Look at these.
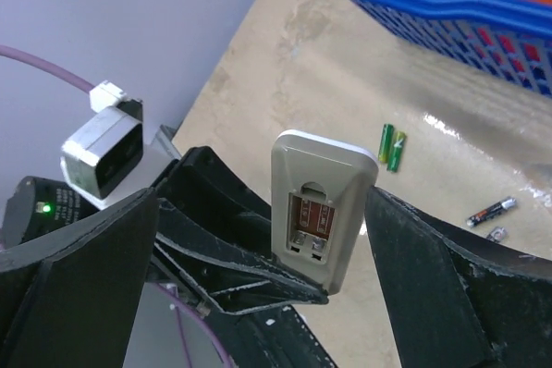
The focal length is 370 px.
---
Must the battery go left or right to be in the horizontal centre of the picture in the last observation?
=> Left
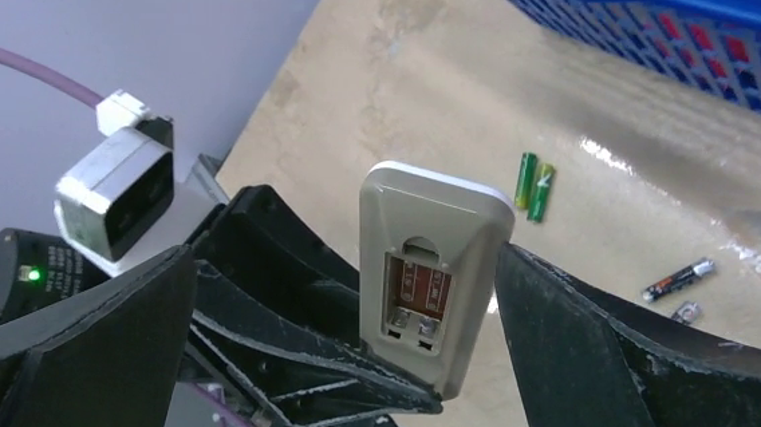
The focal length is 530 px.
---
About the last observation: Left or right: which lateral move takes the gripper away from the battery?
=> Left
